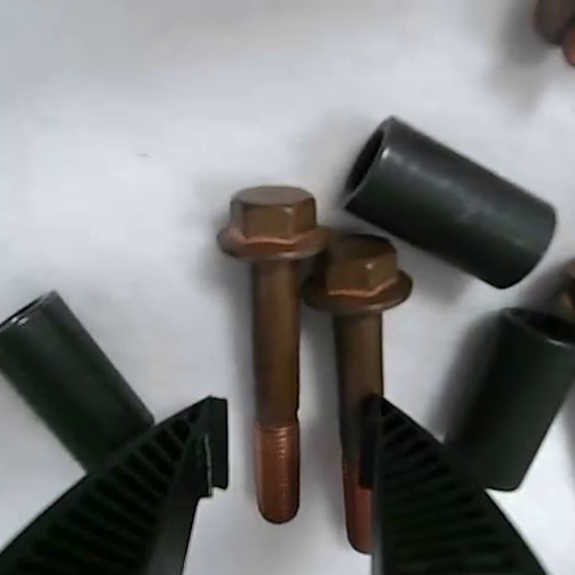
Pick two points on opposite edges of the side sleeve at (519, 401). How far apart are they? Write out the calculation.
Actual span ≈ 1.6 cm
Edges: (476, 380), (554, 418)
Span in the image = sqrt((554 - 476)^2 + (418 - 380)^2) = 87 px
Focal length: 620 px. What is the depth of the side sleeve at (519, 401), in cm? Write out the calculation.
Distance = focal length * actual span / span in the image = 620 * 1.6 / 87 = 11.4 cm
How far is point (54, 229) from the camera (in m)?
0.12
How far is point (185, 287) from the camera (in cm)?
12.8
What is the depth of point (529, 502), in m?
0.15
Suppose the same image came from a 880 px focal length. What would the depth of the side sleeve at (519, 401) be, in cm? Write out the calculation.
Distance = focal length * actual span / span in the image = 880 * 1.6 / 87 = 16.2 cm
